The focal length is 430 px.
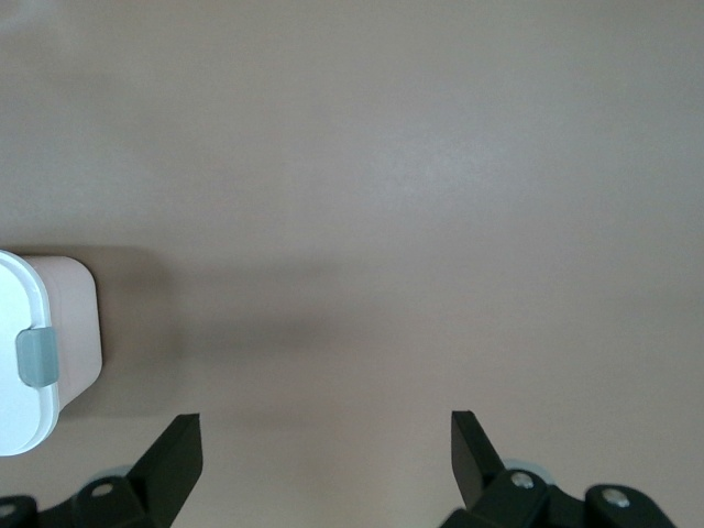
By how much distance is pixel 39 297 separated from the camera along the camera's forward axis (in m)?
0.47

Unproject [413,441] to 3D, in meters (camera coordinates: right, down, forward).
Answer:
(0.086, 0.259, 0.624)

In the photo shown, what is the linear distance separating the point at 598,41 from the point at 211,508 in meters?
0.85

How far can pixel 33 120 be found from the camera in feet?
1.88

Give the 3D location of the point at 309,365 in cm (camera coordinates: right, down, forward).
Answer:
(-6.4, 14.4, 61.2)

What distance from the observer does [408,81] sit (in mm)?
553

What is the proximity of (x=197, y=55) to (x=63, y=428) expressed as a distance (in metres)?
0.57

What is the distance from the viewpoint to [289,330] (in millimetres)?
605

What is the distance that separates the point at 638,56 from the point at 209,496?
85.9 centimetres

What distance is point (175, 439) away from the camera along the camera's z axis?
0.441 ft

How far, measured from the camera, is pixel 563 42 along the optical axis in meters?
0.54

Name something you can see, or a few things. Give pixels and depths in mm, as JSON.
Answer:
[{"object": "box", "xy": [44, 352], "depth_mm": 466}]

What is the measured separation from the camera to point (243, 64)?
555 mm

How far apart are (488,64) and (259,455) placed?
63.6 centimetres

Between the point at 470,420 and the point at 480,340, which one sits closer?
the point at 470,420

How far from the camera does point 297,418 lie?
62.3 centimetres

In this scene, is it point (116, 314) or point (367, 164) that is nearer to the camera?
point (367, 164)

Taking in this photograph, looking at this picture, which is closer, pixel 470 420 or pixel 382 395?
pixel 470 420
